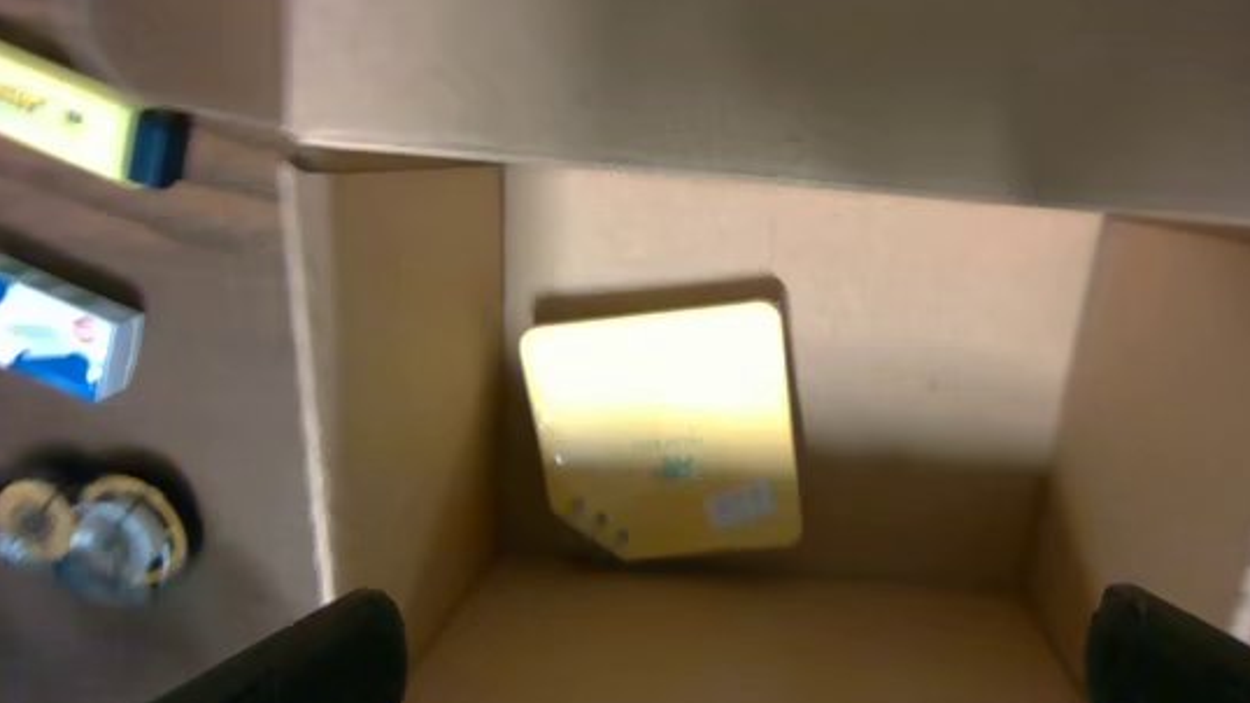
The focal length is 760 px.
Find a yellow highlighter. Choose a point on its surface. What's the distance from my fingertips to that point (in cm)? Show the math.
Where the fingertips would meet: at (731, 649), depth ≈ 9.5 cm
Yellow highlighter: at (66, 115), depth ≈ 21.7 cm
Ahead = object depth − fingertip depth = 21.7 − 9.5 = 12.2 cm
Right of the fingertips ≈ -19.4 cm
Down from the fingertips ≈ -10.9 cm
Straight-line distance = √(ahead² + right² + down²) = √(12.2² + (-19.4)² + (-10.9)²) = 25.4 cm
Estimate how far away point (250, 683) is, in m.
0.071
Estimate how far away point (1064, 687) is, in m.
0.206
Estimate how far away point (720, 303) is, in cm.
23.4
